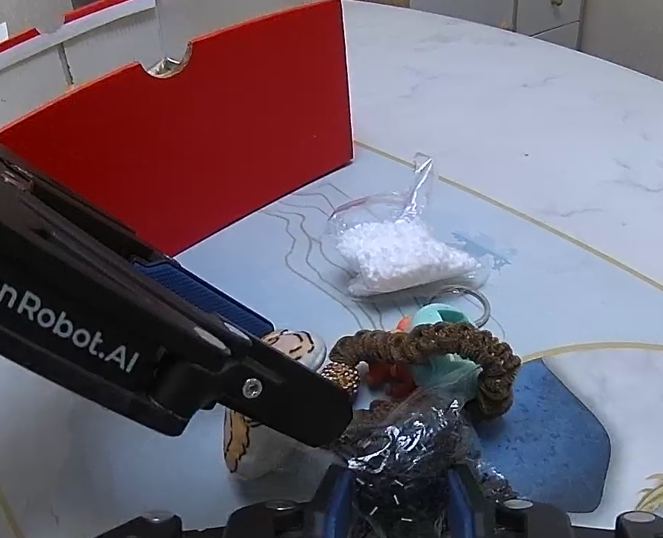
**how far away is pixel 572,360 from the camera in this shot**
About 21.0 centimetres

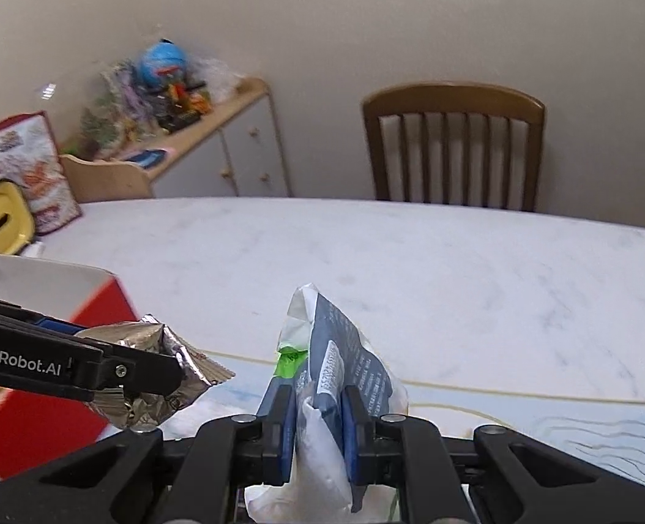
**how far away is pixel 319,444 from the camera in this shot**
About 11.6 centimetres

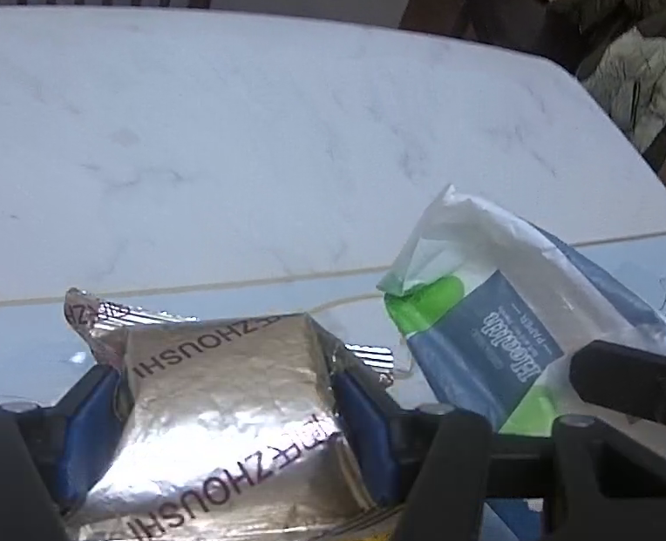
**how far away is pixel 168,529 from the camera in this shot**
About 11.7 centimetres

